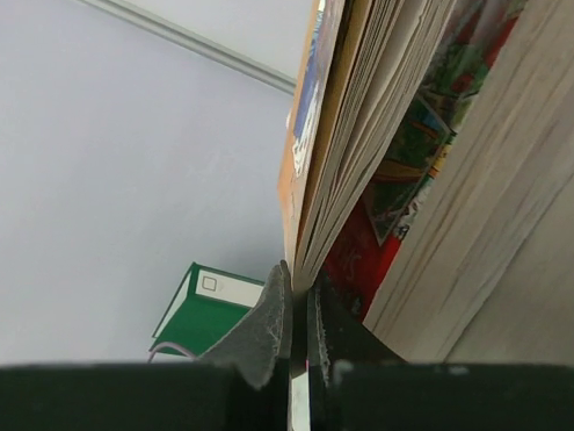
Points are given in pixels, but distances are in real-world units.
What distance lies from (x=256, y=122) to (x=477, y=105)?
0.923 metres

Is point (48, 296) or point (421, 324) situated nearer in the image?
point (421, 324)

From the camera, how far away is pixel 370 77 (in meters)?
0.105

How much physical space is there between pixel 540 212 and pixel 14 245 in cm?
99.5

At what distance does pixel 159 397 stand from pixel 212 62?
995mm

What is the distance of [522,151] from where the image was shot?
0.112 m

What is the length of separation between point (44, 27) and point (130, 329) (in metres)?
0.624

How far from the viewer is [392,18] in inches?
3.94

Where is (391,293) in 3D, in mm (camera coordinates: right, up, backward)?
(29, -22, -126)

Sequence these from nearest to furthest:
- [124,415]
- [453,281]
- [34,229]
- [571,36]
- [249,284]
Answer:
[124,415]
[571,36]
[453,281]
[249,284]
[34,229]

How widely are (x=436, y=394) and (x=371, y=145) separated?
86 mm

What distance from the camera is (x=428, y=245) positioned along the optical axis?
0.394 ft

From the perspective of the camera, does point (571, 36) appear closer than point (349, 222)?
Yes

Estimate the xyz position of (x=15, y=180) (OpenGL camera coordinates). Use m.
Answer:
(-0.523, 0.067, -0.895)

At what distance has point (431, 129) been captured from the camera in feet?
0.379

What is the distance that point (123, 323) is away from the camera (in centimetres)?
98.7

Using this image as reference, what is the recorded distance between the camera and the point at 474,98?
0.106 meters

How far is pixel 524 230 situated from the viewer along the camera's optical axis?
12.2cm

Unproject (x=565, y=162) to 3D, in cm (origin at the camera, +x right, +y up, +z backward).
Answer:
(7.3, 1.4, -11.4)

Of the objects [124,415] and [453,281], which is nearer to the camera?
[124,415]

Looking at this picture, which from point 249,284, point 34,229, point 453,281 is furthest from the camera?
point 34,229

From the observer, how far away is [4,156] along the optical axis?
88.4 centimetres

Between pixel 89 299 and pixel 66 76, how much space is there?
44.9 cm
